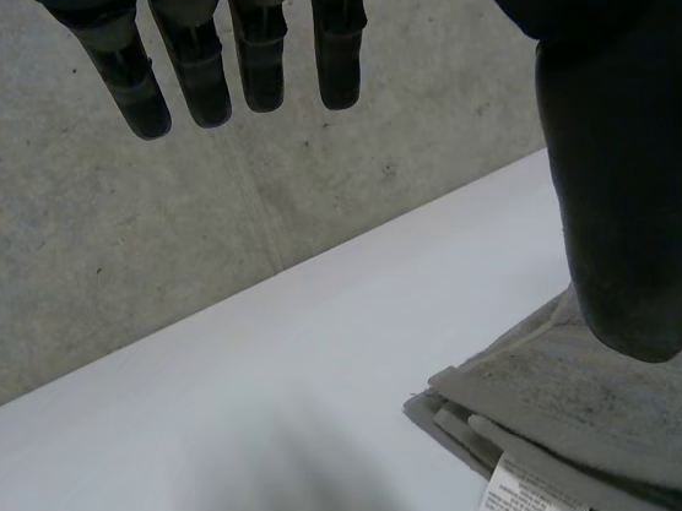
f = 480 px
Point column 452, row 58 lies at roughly seventy-six centimetres from the camera.
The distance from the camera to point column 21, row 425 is forty-nine centimetres.
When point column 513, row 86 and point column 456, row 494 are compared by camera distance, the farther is point column 513, row 86.
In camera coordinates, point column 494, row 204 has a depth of sixty-five centimetres.
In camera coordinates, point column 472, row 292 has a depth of forty-four centimetres.
